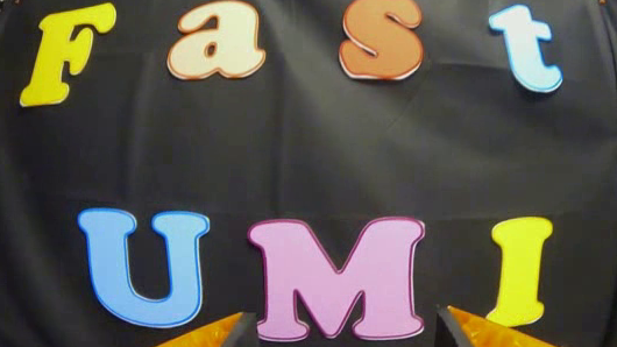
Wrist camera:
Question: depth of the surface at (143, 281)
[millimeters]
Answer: Roughly 741 mm.

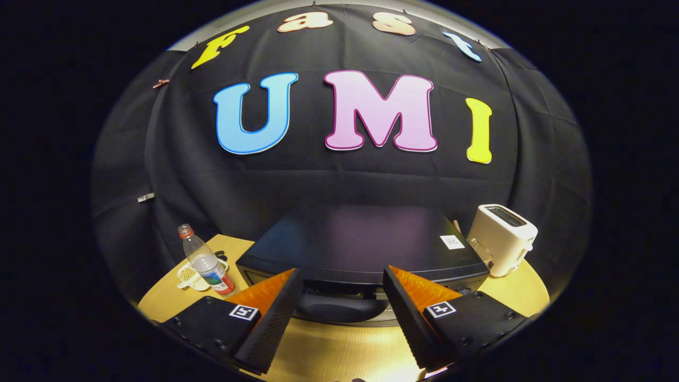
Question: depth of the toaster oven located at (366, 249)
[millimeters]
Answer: Roughly 199 mm.

